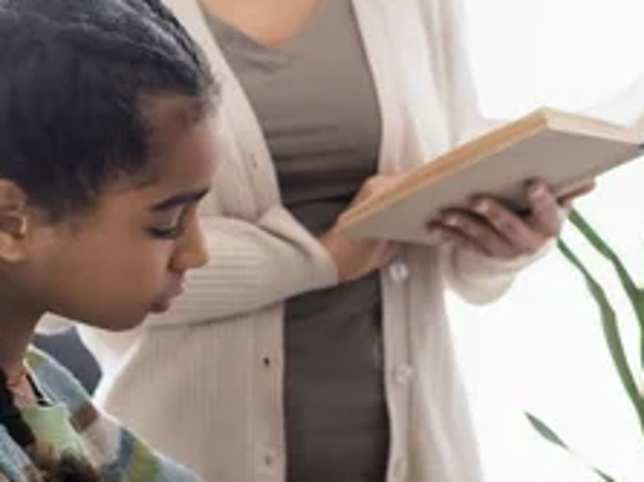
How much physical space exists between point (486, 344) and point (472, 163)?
8.15 feet

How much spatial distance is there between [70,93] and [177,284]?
0.49 ft

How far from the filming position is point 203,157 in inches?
45.7

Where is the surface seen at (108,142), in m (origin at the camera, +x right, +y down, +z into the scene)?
(-0.12, -0.06, 1.11)

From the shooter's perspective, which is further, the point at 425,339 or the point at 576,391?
the point at 576,391

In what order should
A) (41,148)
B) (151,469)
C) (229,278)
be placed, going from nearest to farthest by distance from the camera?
(41,148) → (151,469) → (229,278)

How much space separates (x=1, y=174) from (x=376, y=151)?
673 mm

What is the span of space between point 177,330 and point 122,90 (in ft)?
1.97

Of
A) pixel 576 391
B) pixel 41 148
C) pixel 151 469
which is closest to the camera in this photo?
pixel 41 148

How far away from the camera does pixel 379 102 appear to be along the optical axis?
1722mm

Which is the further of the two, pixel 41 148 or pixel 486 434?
pixel 486 434

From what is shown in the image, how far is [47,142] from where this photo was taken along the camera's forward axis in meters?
1.09

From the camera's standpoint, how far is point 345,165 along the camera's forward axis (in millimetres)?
1732

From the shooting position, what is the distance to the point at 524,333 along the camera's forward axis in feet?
12.8

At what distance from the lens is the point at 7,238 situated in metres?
1.11

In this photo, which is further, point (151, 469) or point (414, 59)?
point (414, 59)

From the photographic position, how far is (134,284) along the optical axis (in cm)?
114

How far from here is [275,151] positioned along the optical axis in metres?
1.71

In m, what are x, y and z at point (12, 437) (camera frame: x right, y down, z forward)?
(-0.18, 0.11, 1.09)

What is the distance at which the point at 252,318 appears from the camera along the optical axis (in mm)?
1669

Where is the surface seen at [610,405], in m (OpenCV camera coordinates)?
(0.58, 0.33, 3.88)

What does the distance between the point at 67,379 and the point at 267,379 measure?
359 millimetres

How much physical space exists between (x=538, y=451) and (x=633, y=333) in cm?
33
